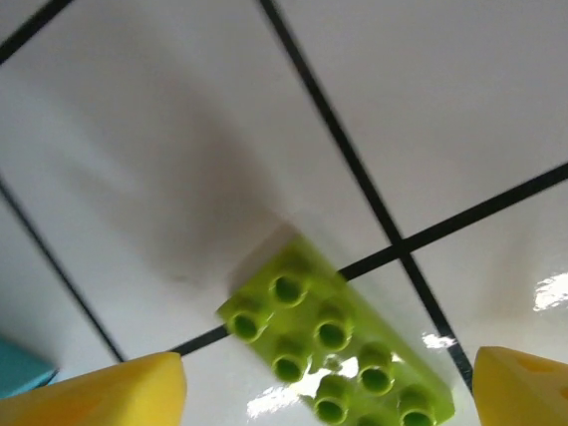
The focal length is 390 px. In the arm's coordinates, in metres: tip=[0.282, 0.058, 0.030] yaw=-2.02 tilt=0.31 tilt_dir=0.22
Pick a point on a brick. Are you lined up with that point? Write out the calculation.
Brick: pixel (334, 367)
Spot straight below the gripper: (333, 353)
Offset right in the picture ≈ 0.000 m
Offset up in the picture ≈ -0.007 m
Picture right, in the arm's axes = (cos(yaw), sin(yaw)) = (cos(-2.02), sin(-2.02)) = (-0.434, -0.901)
Picture up, in the arm's axes = (-sin(yaw), cos(yaw)) = (0.901, -0.434)
Move = offset right × picture right + offset up × picture up = 0.000 × (-0.434, -0.901) + (-0.007) × (0.901, -0.434) = (-0.006, 0.003) m
New position = tip + move = (0.282, 0.058) + (-0.006, 0.003) = (0.276, 0.061) m
Length of the move = √((-0.006)² + 0.003²) = 0.007 m
Lined up (within 0.02 m)? 0.007 < 0.02, so yes
